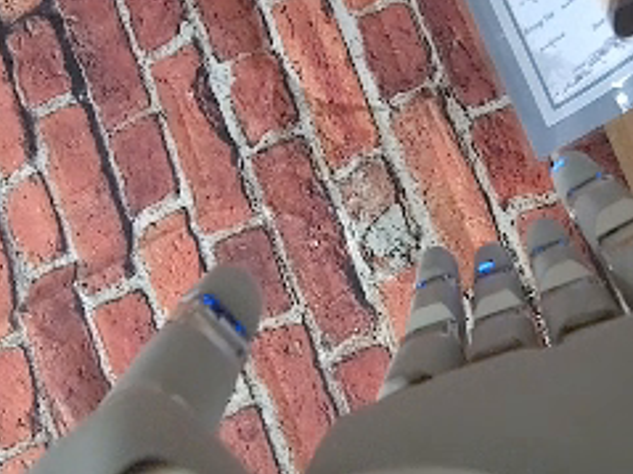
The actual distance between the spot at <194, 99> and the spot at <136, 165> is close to 8.8 centimeters.
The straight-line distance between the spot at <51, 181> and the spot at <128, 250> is 11.6 centimeters.
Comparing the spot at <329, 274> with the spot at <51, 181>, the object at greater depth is the spot at <51, 181>.
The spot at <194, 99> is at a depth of 63.8 centimeters.
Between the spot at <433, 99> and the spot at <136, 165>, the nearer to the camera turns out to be the spot at <433, 99>.
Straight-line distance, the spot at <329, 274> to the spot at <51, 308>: 29.5 centimeters.
